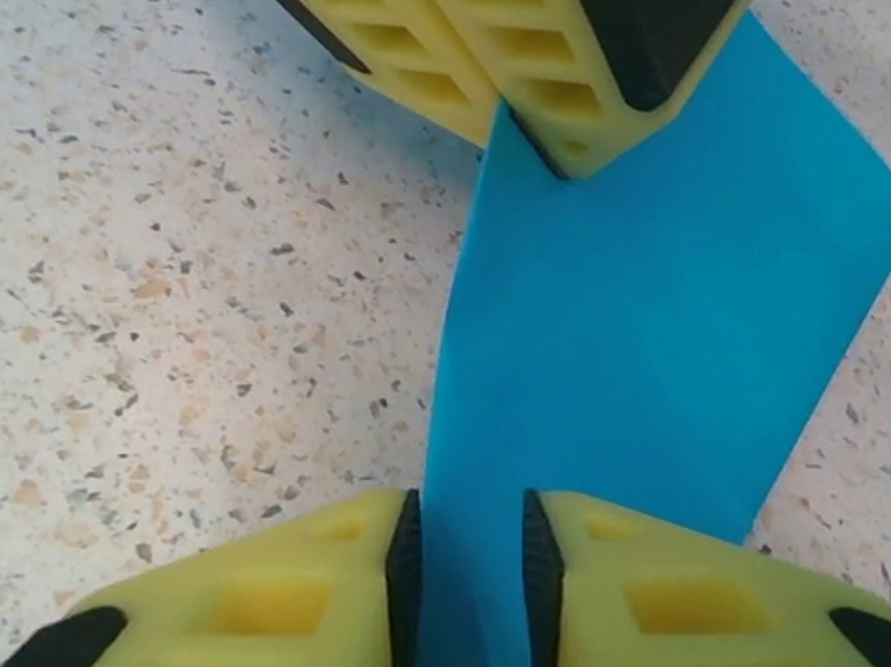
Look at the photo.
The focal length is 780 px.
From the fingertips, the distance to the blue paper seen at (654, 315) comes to 0.064 metres.
